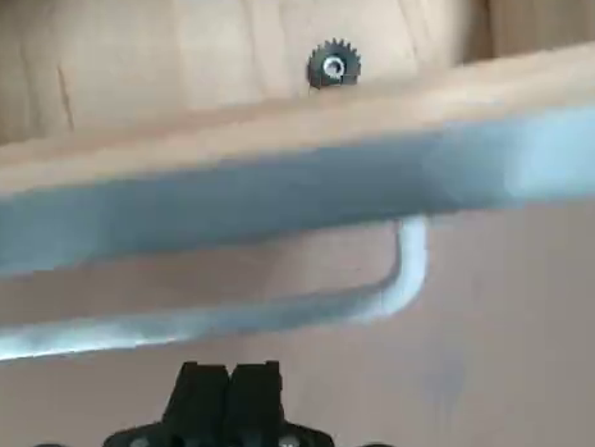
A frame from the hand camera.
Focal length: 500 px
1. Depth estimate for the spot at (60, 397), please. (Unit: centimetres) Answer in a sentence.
It's 44 cm away.
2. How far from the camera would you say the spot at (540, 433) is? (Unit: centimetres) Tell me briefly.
About 41 cm.
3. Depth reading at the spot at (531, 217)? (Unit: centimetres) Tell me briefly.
Maybe 39 cm.
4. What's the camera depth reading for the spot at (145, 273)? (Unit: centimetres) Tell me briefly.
Close to 42 cm.
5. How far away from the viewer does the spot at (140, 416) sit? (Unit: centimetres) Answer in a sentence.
The spot at (140, 416) sits about 43 cm away.
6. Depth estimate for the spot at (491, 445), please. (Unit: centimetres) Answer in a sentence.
That's 42 cm.
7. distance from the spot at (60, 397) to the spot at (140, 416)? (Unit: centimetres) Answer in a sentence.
They're about 8 cm apart.
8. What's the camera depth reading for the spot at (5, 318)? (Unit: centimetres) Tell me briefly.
43 cm.
